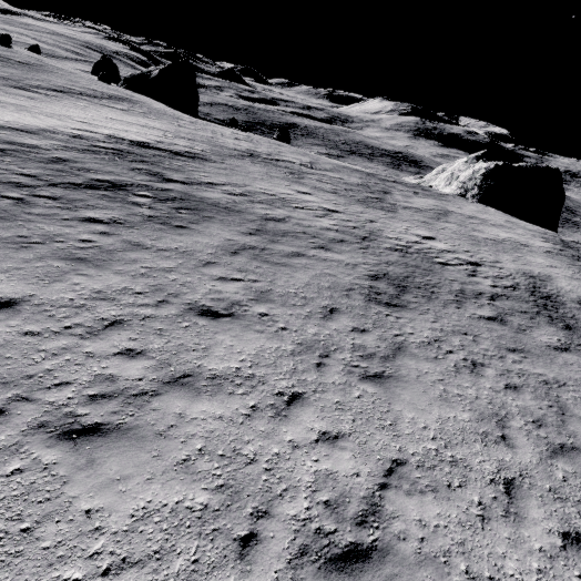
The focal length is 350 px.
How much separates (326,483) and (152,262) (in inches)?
305

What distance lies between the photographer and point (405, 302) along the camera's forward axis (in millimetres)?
12215

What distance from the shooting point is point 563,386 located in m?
9.78

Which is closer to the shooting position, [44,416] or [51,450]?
[51,450]

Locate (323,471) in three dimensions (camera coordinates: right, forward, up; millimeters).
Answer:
(524, 5505, -2916)

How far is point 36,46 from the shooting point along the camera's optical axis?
61.8 metres

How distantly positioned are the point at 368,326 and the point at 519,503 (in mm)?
5256

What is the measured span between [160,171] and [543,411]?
61.6 ft

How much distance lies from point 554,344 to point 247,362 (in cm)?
1102

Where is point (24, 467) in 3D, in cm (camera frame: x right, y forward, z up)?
(-350, 448, -234)

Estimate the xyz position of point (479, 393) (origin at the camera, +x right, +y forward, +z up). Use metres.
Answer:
(4.59, 8.51, -2.51)

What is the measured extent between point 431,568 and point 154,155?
22.6 metres

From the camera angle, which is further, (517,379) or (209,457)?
(517,379)

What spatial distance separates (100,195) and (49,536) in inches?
497

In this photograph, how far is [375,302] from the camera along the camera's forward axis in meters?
11.6

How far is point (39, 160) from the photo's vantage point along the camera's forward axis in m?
15.5

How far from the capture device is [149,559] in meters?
3.89

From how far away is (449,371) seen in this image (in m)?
9.03

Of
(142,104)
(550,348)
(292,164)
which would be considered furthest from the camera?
(142,104)

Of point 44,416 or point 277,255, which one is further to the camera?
point 277,255

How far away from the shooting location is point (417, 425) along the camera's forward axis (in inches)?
275

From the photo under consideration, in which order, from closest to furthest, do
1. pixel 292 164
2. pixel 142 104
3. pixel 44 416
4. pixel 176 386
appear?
pixel 44 416
pixel 176 386
pixel 292 164
pixel 142 104

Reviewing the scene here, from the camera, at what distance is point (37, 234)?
32.9ft
